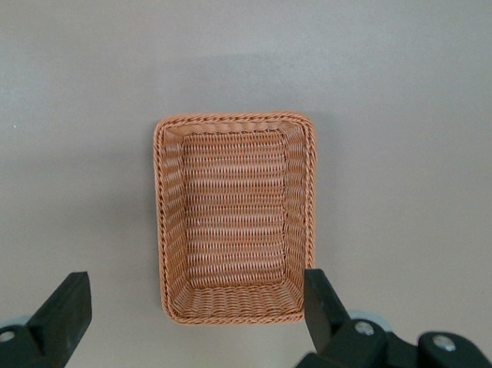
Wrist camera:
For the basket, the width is 9.4 in.
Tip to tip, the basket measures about 13.2 in.
